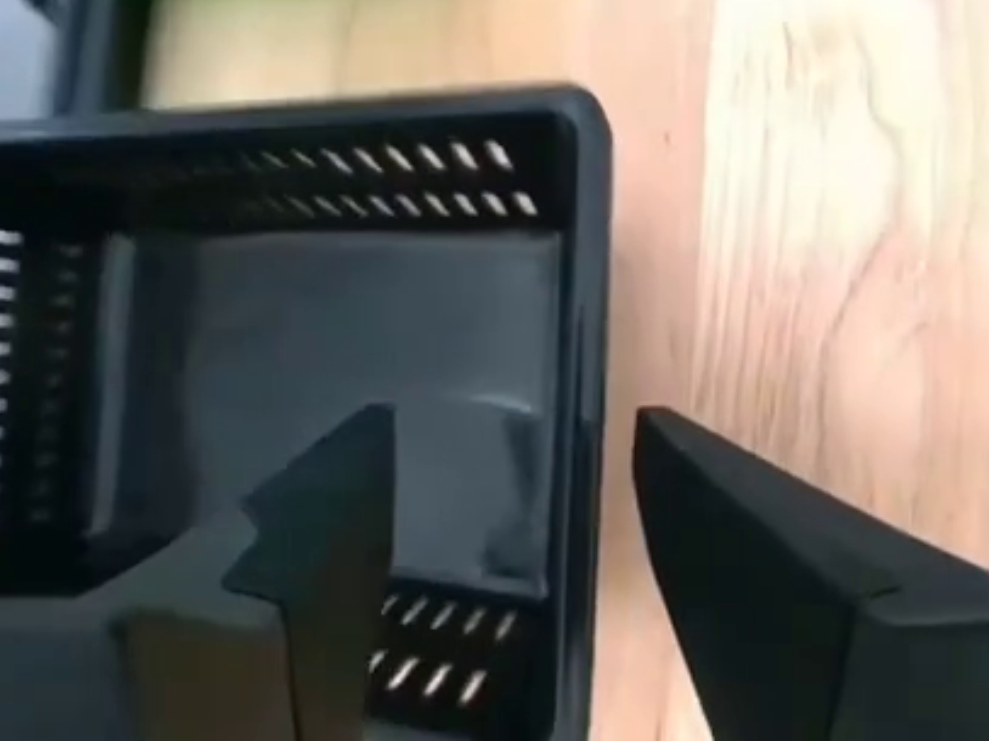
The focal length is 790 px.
The gripper must shift which way to line up with the black basket @ (249, 353), left or right?
1) right
2) left
2

How far must the end effector move forward until its tips are level with the black basket @ (249, 353)?
1) 560 mm
2) 160 mm
3) 85 mm
4) 299 mm
3

